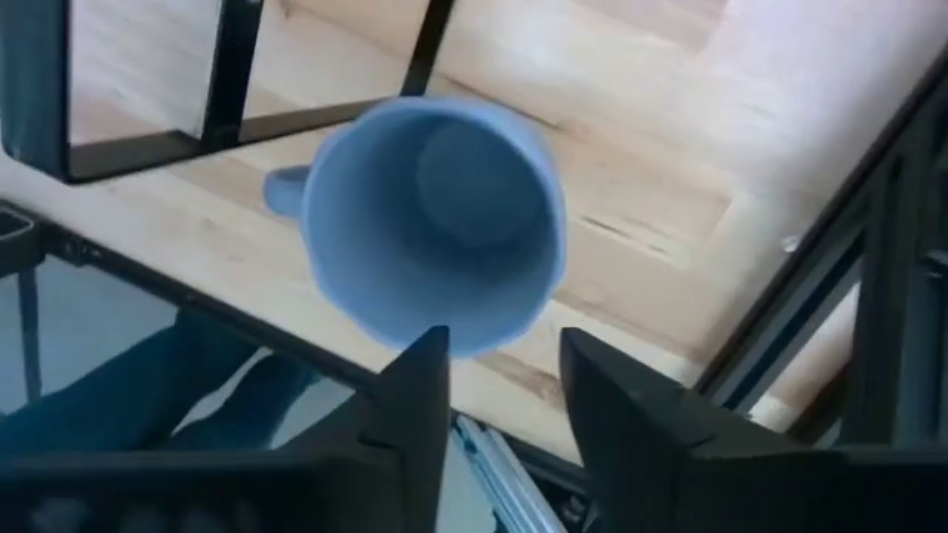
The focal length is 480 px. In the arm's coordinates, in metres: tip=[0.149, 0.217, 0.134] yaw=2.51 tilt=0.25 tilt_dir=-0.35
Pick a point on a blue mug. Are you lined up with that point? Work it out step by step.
Blue mug: at (422, 202)
Where the gripper would land: (542, 255)
Gap right in the image ≈ -0.069 m
Gap up in the image ≈ -0.012 m (measured in the arm's xy plane; from this camera angle, the point appears above the landing spot)
Image right, in the arm's axes = (cos(yaw), sin(yaw)) = (cos(2.51), sin(2.51)) = (-0.807, 0.590)
Image up, in the arm's axes = (-sin(yaw), cos(yaw)) = (-0.590, -0.807)
Move = gap right · image right + gap up · image up = -0.069 · (-0.807, 0.590) + (-0.012) · (-0.590, -0.807) = (0.063, -0.031) m
New position = tip + move = (0.149, 0.217) + (0.063, -0.031) = (0.212, 0.186) m
Distance to move = √(0.063² + (-0.031)²) = 0.070 m
Lined up (within 0.02 m)? 0.070 ≥ 0.02, so no
